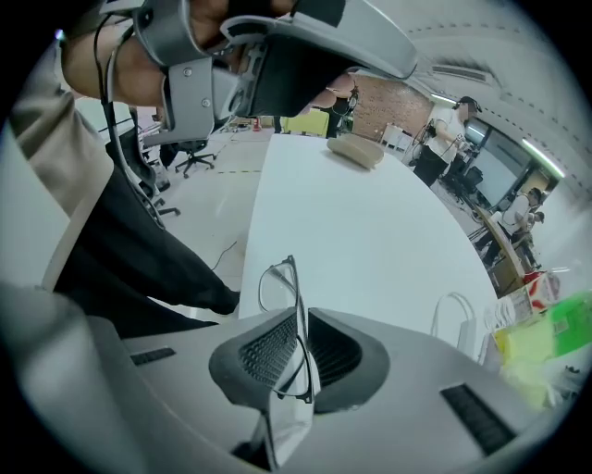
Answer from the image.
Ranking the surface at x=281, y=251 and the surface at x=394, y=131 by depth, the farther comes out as the surface at x=394, y=131.
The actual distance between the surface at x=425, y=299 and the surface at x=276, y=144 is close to 55 cm.
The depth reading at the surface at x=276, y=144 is 41 cm.
